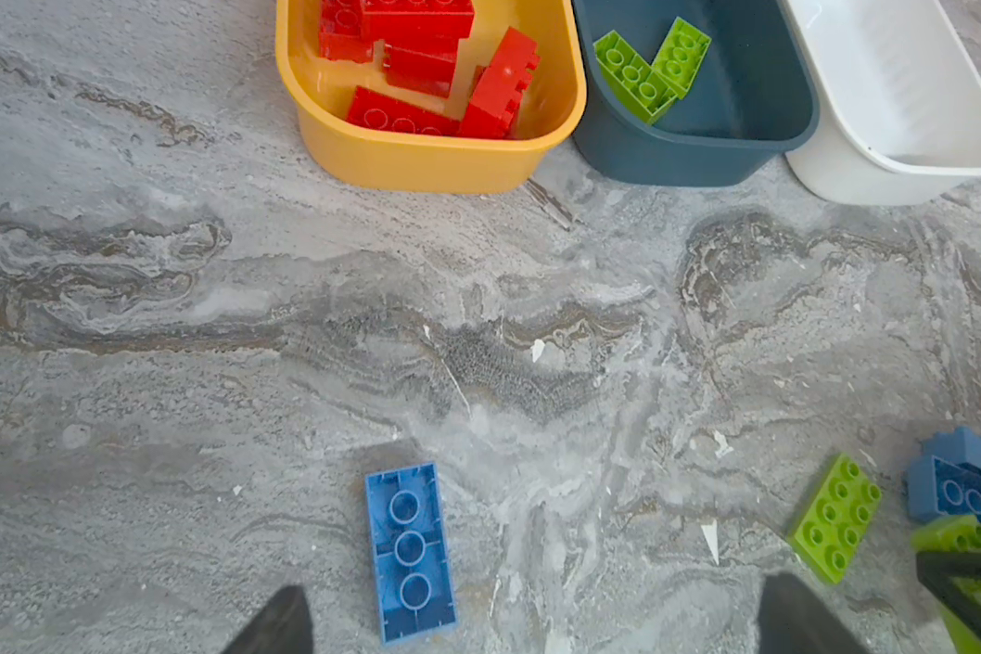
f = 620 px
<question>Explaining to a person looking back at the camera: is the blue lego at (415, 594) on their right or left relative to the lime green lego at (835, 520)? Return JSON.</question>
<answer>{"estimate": "right"}</answer>
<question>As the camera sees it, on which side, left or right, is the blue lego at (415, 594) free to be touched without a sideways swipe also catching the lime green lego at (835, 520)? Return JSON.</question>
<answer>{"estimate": "left"}</answer>
